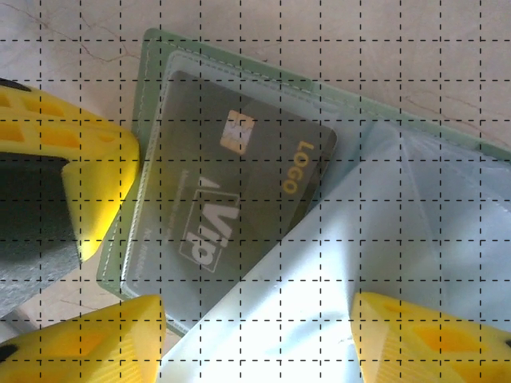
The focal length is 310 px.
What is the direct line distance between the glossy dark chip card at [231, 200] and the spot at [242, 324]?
4cm
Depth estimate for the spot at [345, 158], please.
8cm
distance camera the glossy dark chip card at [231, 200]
10cm
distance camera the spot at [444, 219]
8cm
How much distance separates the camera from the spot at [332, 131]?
8cm
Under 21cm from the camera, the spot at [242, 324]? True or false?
true
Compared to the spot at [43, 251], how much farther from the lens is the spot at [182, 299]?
3cm
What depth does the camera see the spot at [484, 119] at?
8cm
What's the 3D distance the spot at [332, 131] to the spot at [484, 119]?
4cm
